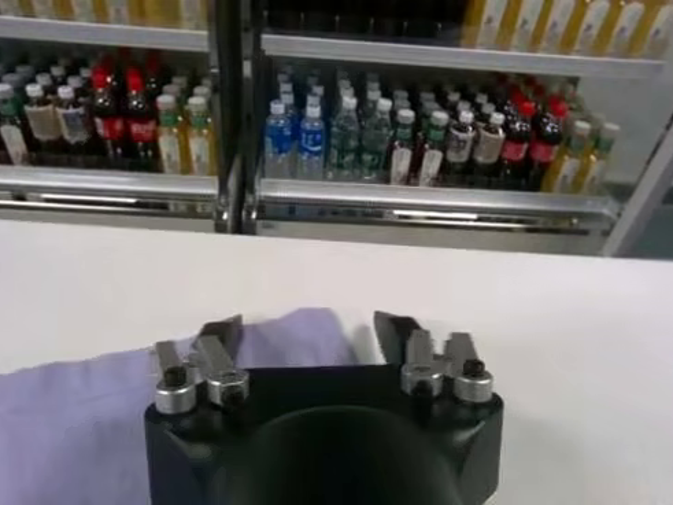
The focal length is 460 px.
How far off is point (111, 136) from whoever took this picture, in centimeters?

105.1

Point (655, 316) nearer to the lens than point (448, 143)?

Yes.

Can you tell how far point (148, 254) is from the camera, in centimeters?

26.0

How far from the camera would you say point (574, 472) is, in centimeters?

18.5

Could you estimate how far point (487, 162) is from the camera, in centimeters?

113.9

